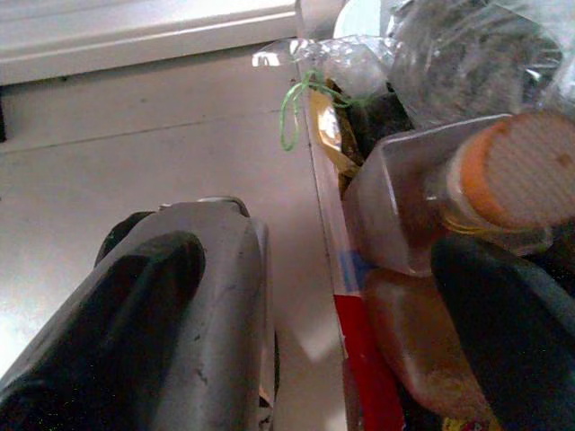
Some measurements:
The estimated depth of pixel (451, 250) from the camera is 9.3 centimeters.
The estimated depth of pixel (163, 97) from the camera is 49.2 centimeters.
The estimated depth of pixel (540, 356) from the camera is 6.4 centimeters.
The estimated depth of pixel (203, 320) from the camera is 9.6 centimeters.
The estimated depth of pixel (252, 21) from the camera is 45.1 centimeters.
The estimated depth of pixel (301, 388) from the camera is 44.9 centimeters.
